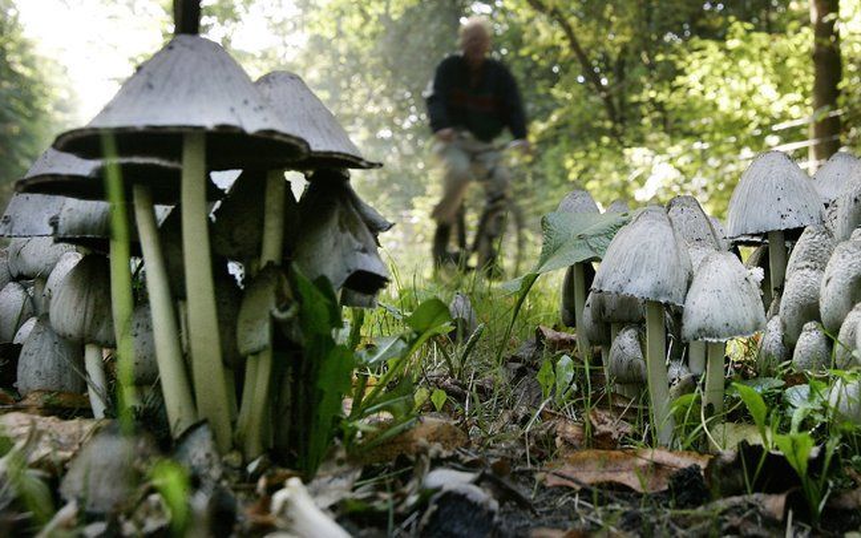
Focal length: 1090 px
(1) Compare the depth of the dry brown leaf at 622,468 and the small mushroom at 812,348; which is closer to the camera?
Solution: The dry brown leaf
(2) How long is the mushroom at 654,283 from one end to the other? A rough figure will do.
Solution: 4 inches
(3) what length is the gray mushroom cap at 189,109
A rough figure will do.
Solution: 3 inches
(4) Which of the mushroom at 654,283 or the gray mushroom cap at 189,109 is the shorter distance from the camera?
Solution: The gray mushroom cap
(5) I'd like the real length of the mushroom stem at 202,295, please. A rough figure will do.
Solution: 4 inches
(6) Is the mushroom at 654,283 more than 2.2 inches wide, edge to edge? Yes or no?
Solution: No
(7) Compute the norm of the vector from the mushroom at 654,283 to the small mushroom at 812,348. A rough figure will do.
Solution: 4 inches
